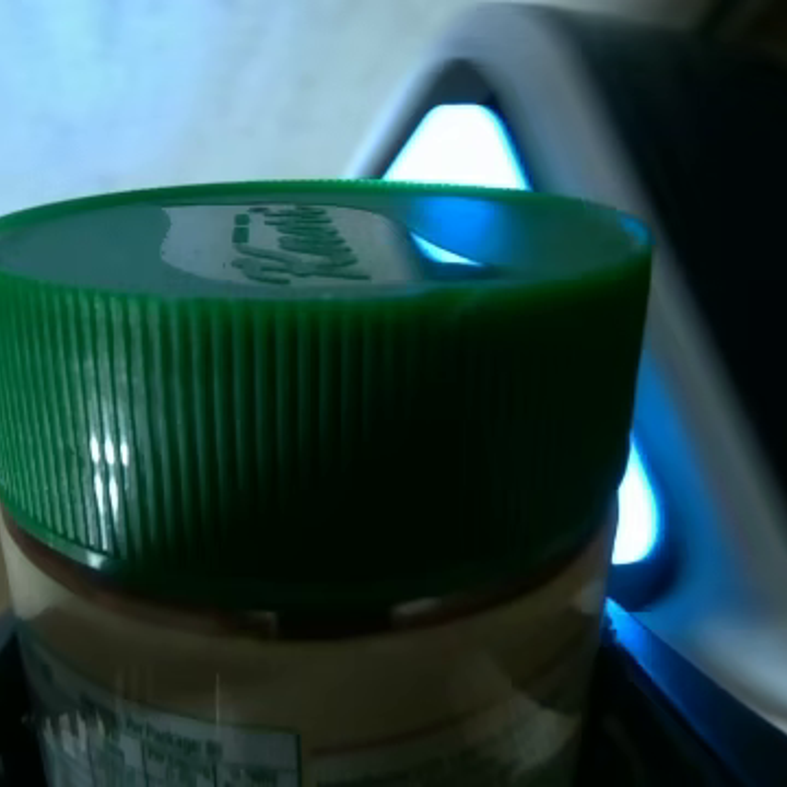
### How far would the fingers have to move in a straight line to touch the green lid located at column 309, row 368?
around 5.5 centimeters

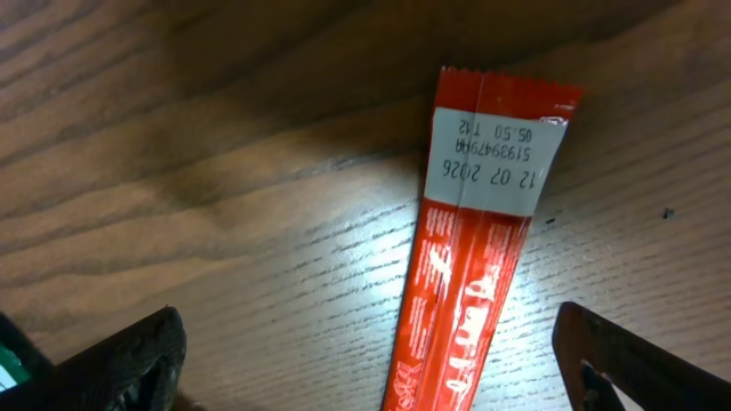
### How far would the fingers have to move in a straight line to touch the packet located at column 504, row 114?
around 6.8 centimeters

